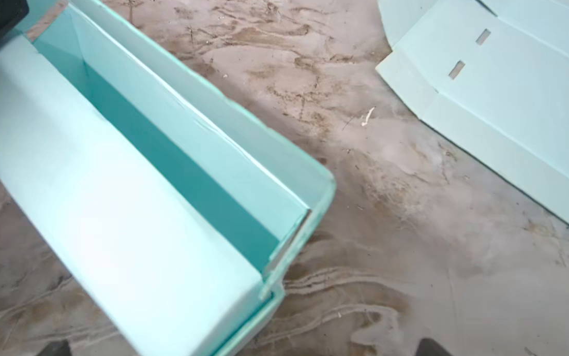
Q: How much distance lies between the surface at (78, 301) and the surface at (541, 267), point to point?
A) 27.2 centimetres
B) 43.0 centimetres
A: A
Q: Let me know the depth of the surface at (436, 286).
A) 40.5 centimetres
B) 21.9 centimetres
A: B
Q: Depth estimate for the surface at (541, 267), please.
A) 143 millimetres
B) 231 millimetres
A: B
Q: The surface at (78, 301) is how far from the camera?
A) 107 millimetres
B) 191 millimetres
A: B
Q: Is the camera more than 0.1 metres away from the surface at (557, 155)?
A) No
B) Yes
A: B
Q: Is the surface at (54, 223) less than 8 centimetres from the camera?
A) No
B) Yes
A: A
